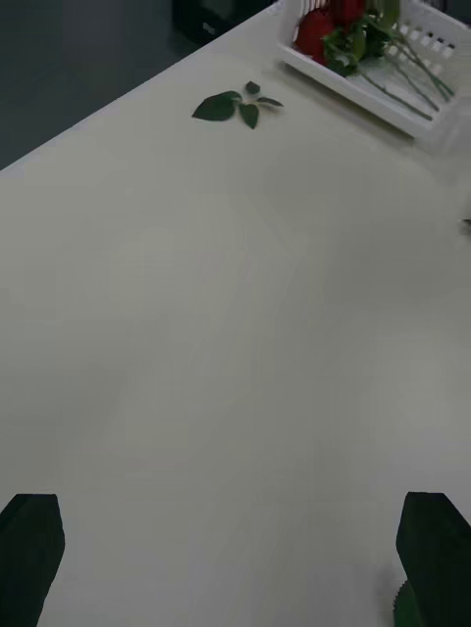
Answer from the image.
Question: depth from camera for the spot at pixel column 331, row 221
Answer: Roughly 54.5 centimetres.

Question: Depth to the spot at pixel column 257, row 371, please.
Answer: Roughly 40.6 centimetres from the viewpoint.

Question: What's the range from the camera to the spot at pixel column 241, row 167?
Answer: About 56.4 centimetres from the camera.

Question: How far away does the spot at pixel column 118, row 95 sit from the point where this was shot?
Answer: 186.5 centimetres from the camera.

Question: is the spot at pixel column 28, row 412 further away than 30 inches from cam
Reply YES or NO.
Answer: NO

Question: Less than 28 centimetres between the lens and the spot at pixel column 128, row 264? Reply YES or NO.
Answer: NO

